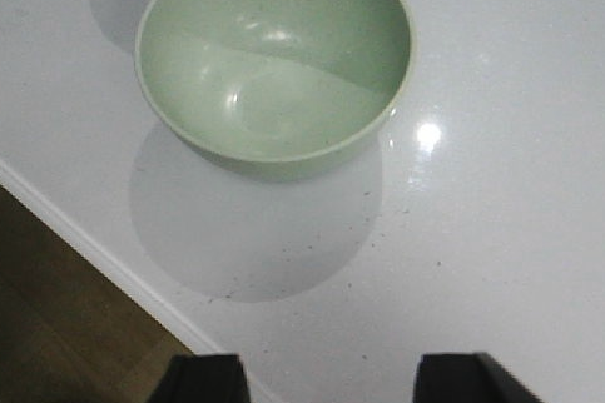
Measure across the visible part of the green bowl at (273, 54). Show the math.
True size: about 12.7 cm
Opposite edges: (135, 63), (408, 63)
Size in pixels = 408 - 135 = 273 px
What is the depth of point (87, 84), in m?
0.363
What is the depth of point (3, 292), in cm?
111.5
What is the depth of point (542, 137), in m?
0.345
